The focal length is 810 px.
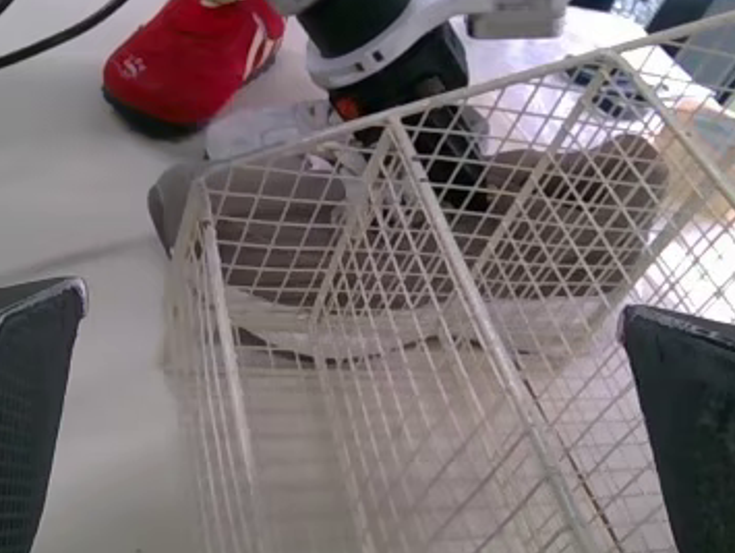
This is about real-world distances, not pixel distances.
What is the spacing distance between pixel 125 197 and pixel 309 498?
19.0 centimetres

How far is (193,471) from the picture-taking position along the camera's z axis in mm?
310

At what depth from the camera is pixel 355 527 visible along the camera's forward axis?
12.42 inches

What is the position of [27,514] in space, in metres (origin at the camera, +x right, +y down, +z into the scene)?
(-0.035, 0.025, 0.080)

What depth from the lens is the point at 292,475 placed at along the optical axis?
32.5 cm

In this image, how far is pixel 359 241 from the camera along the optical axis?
333 millimetres

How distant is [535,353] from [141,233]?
207 millimetres

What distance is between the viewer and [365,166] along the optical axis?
1.010 feet

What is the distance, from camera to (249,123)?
1.563ft

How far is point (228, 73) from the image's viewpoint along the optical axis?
1.574ft

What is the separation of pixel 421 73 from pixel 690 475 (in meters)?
0.30

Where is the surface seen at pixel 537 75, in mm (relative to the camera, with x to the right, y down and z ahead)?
(58, -70, 287)

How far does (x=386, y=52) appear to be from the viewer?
0.36 meters

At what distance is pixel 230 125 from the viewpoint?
1.568ft

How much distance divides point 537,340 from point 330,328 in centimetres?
10.9

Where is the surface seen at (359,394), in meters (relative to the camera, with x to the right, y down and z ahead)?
(-0.004, 0.053, 0.363)

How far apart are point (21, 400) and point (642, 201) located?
315mm

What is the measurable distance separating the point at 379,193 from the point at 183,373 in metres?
0.12
